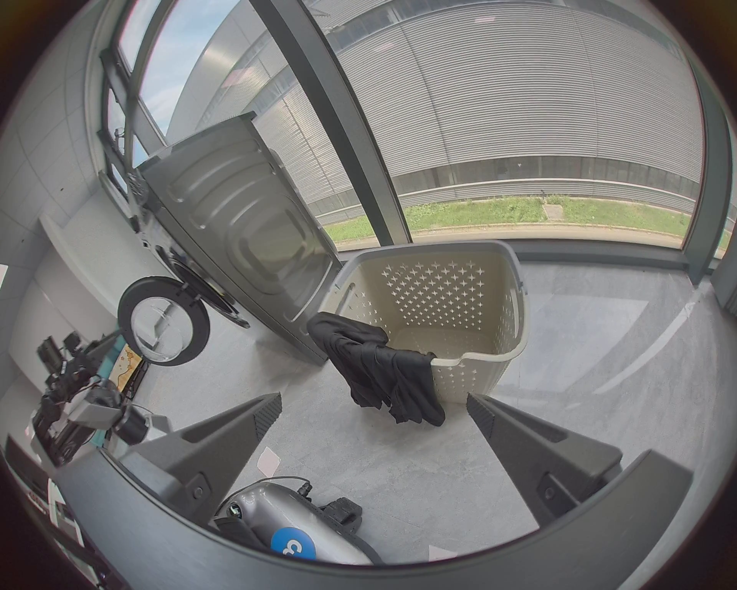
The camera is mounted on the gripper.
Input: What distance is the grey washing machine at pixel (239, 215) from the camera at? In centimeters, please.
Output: 44.5 centimeters
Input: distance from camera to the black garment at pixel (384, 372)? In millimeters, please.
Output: 331 millimeters
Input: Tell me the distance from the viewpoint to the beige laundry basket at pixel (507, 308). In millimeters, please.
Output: 355 millimeters
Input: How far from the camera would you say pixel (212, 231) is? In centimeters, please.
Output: 38.9 centimeters
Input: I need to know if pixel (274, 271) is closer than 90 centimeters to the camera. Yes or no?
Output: yes
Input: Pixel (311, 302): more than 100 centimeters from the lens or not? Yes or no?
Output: no
